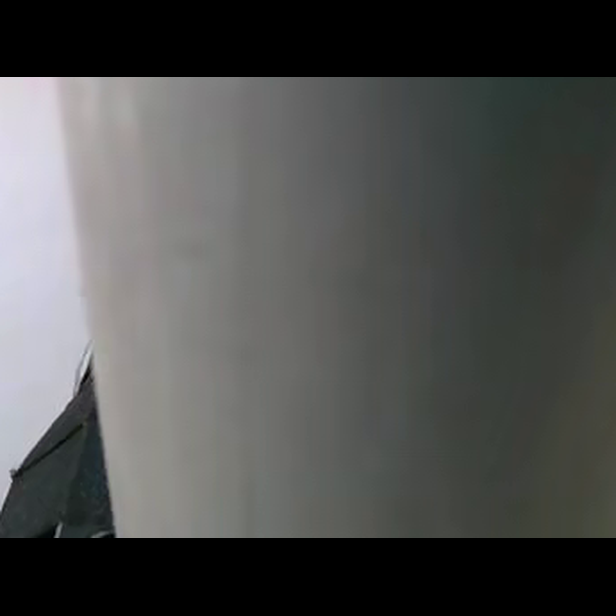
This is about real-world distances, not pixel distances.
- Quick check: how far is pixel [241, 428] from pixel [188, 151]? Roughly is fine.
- Around 2 cm.
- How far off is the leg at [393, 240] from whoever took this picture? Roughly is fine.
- Around 5 cm.
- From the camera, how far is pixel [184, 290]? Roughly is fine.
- Around 5 cm.
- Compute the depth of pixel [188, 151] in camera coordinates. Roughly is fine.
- Around 5 cm.
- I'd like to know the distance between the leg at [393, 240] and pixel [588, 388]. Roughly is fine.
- Around 2 cm.
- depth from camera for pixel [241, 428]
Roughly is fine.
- Around 6 cm.
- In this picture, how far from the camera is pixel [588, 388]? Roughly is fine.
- Around 5 cm.
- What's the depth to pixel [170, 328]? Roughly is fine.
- Around 5 cm.
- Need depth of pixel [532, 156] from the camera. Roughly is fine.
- Around 4 cm.
